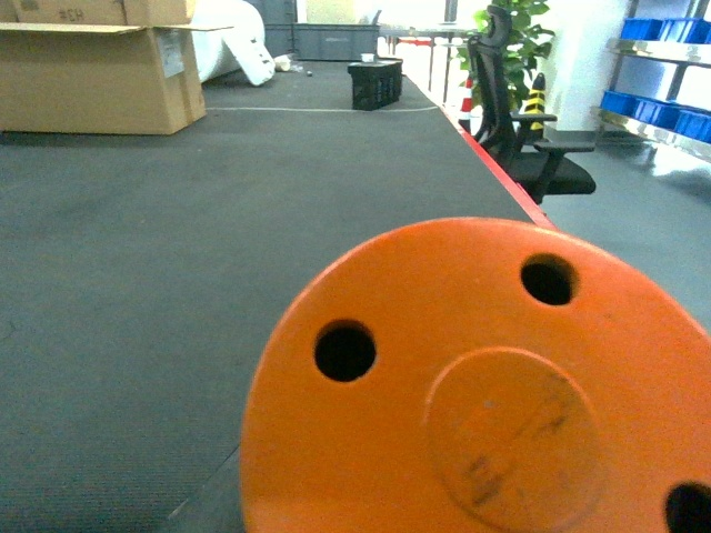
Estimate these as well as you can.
The distance between the lens and the orange cap near (x=477, y=388) is 2.8 inches.
For the point at (x=357, y=399) versus the point at (x=472, y=146), the deeper object is the point at (x=472, y=146).
The point at (x=323, y=143) lies at roughly 43.5 inches from the camera.
The point at (x=361, y=112) has a depth from the camera of 56.6 inches.
The camera sees the point at (x=27, y=163) at a depth of 37.0 inches.
